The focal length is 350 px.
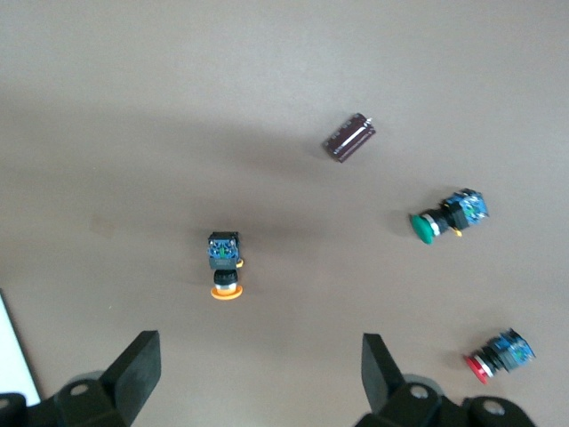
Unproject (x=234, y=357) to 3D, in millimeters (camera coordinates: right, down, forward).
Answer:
(-74, 201, 484)

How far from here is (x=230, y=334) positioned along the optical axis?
1.553 ft

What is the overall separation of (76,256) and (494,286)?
0.547 metres

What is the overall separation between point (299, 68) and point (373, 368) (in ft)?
1.074

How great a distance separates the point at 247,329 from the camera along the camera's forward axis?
0.471 meters

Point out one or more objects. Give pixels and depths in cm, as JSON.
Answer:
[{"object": "red-capped button", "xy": [500, 353], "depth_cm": 45.2}, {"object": "green-capped button", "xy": [444, 216], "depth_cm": 40.1}]

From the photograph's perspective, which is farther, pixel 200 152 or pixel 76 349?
pixel 76 349

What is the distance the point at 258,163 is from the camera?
0.403m

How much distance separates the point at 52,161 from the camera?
15.85 inches

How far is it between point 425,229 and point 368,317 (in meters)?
0.147

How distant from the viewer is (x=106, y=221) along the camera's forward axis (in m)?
0.424

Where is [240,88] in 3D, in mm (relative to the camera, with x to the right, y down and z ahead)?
(-51, -139, 379)

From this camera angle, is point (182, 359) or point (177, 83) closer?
point (177, 83)

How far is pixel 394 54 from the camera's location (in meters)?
0.368

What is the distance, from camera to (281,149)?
39.8 centimetres

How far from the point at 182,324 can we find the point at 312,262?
7.80 inches

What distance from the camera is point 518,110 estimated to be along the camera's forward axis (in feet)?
1.262

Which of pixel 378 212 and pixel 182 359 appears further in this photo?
pixel 182 359
